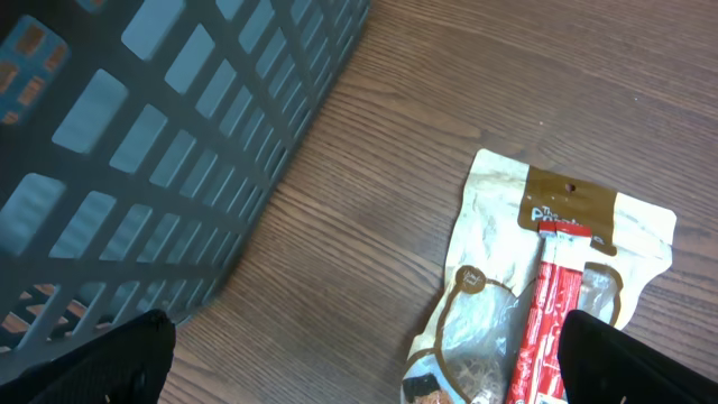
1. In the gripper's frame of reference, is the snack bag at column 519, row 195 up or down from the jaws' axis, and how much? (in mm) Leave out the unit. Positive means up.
-50
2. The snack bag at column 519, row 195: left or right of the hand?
right
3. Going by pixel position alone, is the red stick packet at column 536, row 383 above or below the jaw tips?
below
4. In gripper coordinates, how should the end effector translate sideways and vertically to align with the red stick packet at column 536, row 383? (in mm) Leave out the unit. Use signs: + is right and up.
(114, -134)
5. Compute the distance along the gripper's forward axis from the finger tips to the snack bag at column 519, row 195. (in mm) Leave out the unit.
194
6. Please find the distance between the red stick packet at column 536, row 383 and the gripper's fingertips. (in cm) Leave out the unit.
19.7
